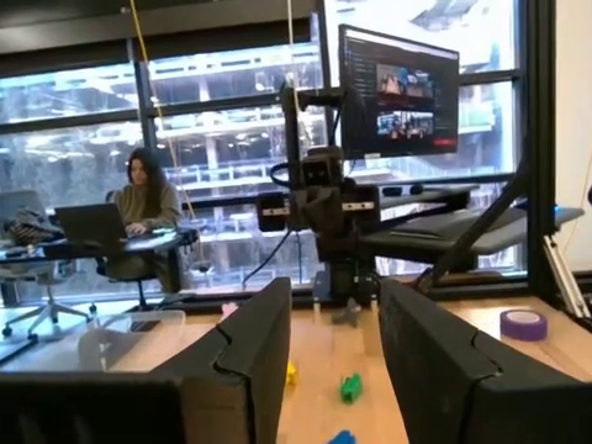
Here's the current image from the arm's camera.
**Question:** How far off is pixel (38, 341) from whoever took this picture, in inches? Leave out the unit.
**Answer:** 116.4

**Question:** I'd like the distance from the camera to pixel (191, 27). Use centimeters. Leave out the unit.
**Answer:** 296.1

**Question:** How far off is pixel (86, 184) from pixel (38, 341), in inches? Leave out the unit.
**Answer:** 51.1

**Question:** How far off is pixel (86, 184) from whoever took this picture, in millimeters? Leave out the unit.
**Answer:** 3396

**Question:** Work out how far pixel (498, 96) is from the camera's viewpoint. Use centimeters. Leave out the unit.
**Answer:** 322.6

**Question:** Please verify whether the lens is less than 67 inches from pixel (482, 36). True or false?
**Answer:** false

